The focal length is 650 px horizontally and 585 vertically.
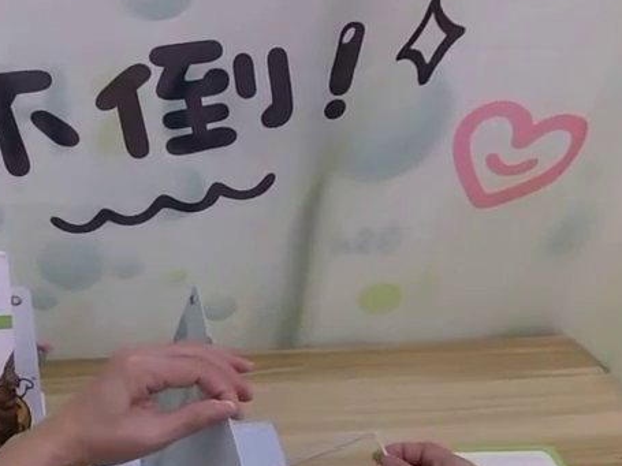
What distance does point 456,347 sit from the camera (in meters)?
0.786

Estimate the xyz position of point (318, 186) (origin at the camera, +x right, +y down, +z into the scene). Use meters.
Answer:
(0.005, -0.047, 0.618)

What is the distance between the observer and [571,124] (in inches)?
26.58

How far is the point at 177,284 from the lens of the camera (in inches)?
25.03

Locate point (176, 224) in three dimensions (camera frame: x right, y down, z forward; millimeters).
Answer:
(-122, -9, 588)

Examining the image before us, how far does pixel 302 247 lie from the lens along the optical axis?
66.5cm

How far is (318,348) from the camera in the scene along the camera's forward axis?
75.3cm

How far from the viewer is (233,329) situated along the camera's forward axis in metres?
0.691

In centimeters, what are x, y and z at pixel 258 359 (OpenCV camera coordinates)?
(-5.8, 15.5, 72.4)

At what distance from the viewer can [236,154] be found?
0.562 metres

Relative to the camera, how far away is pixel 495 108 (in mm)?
647

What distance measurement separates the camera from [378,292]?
28.81 inches
